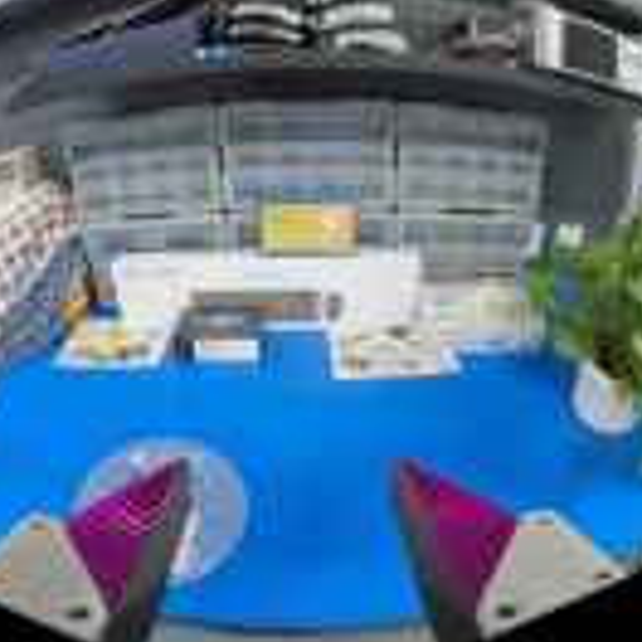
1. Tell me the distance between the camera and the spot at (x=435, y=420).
around 0.570 m
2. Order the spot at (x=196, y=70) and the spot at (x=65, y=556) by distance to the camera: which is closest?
the spot at (x=65, y=556)
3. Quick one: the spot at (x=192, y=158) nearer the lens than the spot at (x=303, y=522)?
no
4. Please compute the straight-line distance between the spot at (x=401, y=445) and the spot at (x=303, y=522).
around 0.169 m
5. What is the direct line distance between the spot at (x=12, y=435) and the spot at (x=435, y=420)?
around 0.627 m
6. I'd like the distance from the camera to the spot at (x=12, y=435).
around 0.501 m
